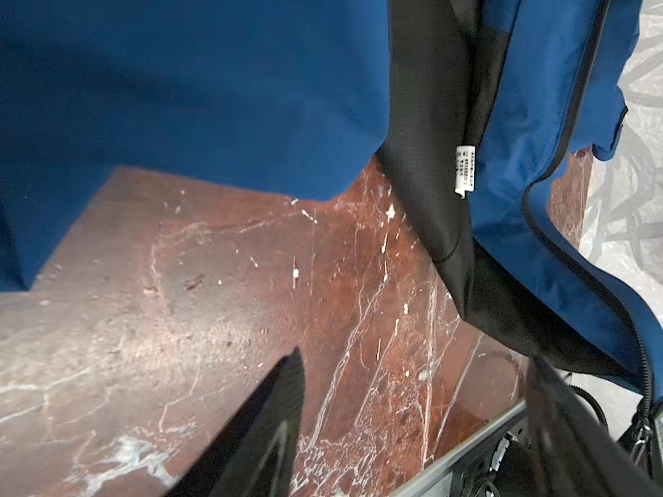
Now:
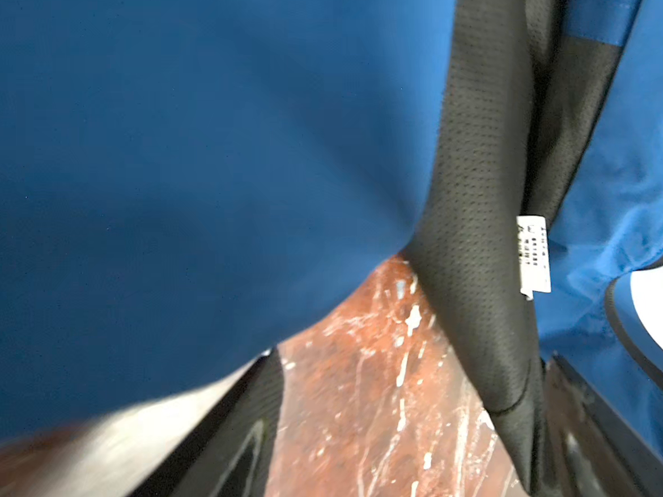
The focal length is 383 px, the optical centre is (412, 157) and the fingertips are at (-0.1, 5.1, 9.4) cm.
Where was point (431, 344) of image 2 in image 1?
[404, 232]
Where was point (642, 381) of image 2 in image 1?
[536, 249]
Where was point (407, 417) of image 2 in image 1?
[389, 275]
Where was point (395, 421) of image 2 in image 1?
[381, 274]
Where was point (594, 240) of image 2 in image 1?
[501, 158]
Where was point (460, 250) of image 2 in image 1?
[414, 159]
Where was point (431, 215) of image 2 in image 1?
[390, 138]
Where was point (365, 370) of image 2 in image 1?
[359, 236]
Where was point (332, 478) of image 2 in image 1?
[342, 295]
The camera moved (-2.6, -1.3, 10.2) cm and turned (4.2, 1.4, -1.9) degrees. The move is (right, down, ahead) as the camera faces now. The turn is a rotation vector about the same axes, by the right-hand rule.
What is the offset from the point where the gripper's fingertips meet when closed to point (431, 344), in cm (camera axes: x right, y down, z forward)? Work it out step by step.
Same point in image 1: (404, 232)
Lens distortion: small
Corrected for the turn = (404, 232) rotated by (-4.2, -1.4, 1.9) degrees = (391, 261)
Parallax in y = 261 − 344 = -83 px
Pixels from centre = 261 − 157 = 104 px
Depth = (focal length × move down − pixels from centre × move ahead) / parallax = (383 × (-1.3) − 104 × 10.2) / (-83) = (-497.9 − 1060.8) / (-83) = -1558.7 / (-83) = 18.8 cm
Right of the camera ≈ 0.9 cm
Down from the camera ≈ 8.6 cm
Offset = (right, down, depth) − fingertips = (0.9, 8.6, 18.8) − (-0.1, 5.1, 9.4) = (1.0, 3.5, 9.4) cm
Between the fingers? no
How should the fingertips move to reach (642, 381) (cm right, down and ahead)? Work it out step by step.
Same point in image 1: (536, 249)
Lens distortion: small
Corrected for the turn = (536, 249) rotated by (-4.2, -1.4, 1.9) degrees = (525, 282)
Parallax in x = 525 − 642 = -117 px
Pixels from centre = 525 − 412 = 113 px
Depth = (focal length × move right − pixels from centre × move ahead) / parallax = (383 × (-2.6) − 113 × 10.2) / (-117) = (-995.8 − 1152.6) / (-117) = -2148.4 / (-117) = 18.4 cm
Right of the camera ≈ 11.1 cm
Down from the camera ≈ 10.1 cm
Offset = (right, down, depth) − fingertips = (11.1, 10.1, 18.4) − (-0.1, 5.1, 9.4) = (11.2, 5.0, 9.0) cm
Between the fingers? no
